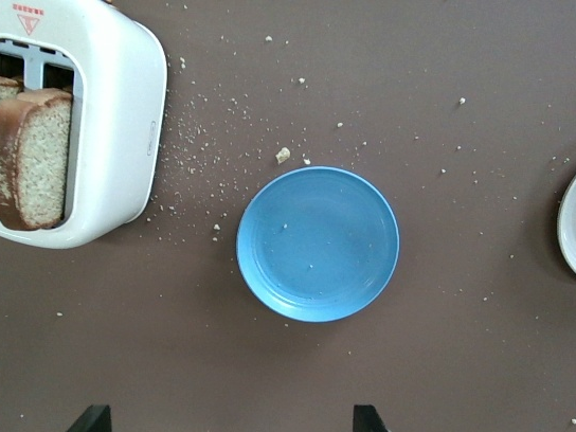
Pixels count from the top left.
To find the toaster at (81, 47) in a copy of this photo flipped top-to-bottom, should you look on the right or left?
left
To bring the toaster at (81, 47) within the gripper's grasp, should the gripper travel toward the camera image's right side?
no
